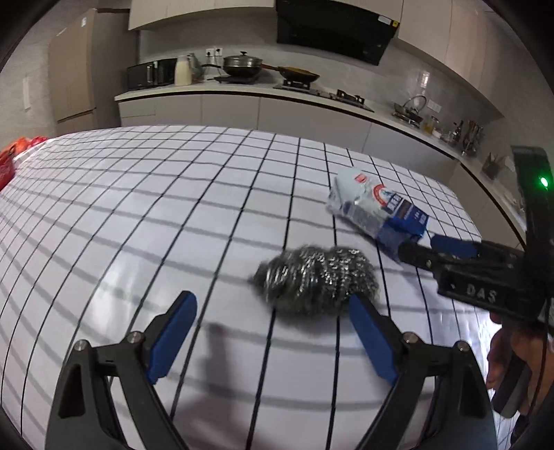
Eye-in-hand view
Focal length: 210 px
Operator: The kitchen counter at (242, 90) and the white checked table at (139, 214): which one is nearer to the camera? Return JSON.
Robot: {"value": "white checked table"}
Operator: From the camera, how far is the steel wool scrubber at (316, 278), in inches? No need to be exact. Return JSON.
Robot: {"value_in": 5}
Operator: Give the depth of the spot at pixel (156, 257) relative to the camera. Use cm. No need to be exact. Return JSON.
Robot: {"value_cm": 15}
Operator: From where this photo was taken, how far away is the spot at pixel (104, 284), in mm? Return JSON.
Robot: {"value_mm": 128}
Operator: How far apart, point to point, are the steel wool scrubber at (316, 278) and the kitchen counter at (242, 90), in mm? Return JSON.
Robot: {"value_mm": 1460}
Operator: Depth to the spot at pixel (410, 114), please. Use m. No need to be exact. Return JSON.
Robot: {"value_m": 1.22}
